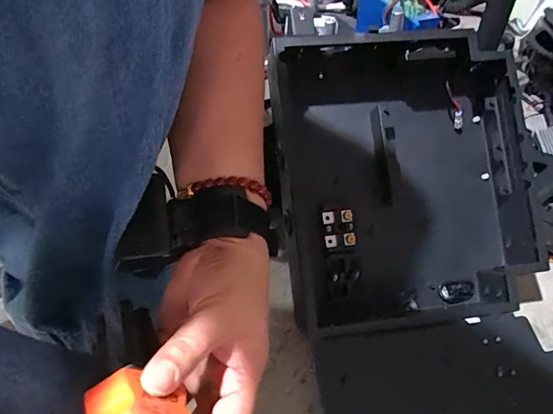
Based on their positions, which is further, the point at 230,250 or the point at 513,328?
the point at 513,328

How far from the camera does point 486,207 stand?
55.7 cm

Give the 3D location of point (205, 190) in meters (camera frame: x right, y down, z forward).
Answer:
(-0.049, -0.012, 0.286)

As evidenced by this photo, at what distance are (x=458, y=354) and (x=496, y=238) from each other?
18.8 cm

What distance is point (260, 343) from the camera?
0.826 ft

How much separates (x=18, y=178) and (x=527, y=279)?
61.1 centimetres

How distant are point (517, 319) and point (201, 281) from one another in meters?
0.389

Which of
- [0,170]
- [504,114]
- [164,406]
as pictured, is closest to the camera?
[164,406]

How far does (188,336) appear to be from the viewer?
22.2 cm

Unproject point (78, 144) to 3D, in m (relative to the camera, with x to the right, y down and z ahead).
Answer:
(-0.121, -0.038, 0.253)

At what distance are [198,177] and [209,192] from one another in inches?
0.50

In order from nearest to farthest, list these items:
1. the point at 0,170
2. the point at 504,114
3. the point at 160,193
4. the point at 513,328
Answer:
the point at 0,170
the point at 160,193
the point at 513,328
the point at 504,114

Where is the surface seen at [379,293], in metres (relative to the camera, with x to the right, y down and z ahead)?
(0.128, 0.106, 0.512)

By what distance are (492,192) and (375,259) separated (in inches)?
7.47

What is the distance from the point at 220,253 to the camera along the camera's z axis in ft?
0.860

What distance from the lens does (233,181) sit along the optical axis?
0.284m

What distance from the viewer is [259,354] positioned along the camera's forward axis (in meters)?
0.251

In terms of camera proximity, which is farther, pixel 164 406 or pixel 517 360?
pixel 517 360

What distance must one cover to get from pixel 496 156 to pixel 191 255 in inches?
17.56

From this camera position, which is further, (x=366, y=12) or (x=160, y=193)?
(x=366, y=12)

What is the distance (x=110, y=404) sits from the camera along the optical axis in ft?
0.633

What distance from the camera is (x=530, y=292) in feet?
1.858

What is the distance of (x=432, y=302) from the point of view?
1.745ft
